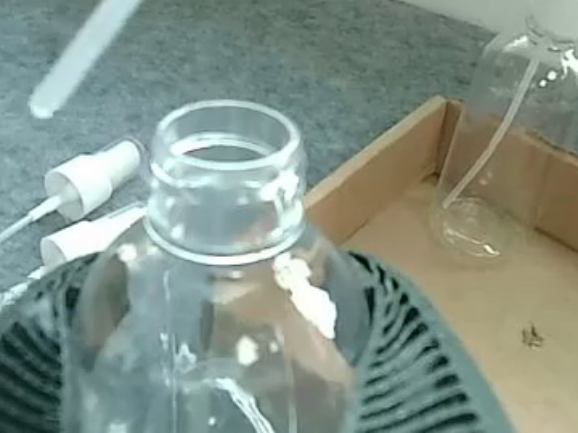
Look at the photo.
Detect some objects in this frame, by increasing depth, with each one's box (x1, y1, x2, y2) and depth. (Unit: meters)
1. white spray nozzle: [40, 204, 144, 269], 0.260 m
2. white spray nozzle: [45, 140, 143, 220], 0.289 m

